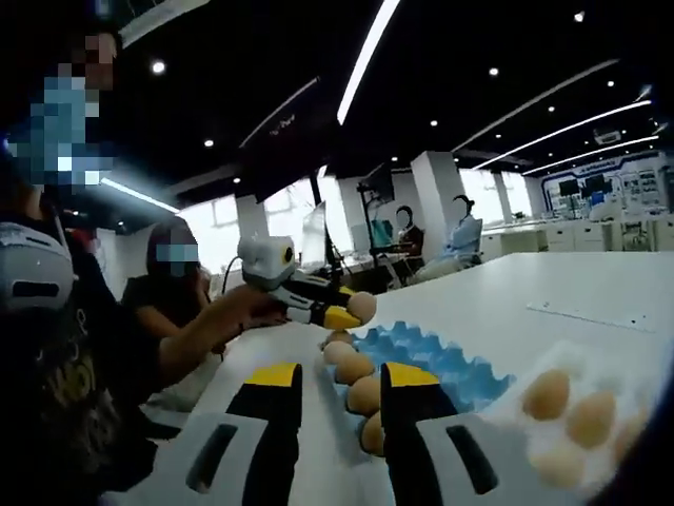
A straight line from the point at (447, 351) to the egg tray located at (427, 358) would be 4cm long.
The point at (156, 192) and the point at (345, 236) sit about 417cm from each other.
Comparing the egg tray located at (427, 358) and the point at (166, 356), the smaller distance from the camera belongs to the egg tray located at (427, 358).
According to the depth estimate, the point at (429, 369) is 20cm from the camera.
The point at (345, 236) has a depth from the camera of 465cm.
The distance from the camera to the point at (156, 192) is 310cm.
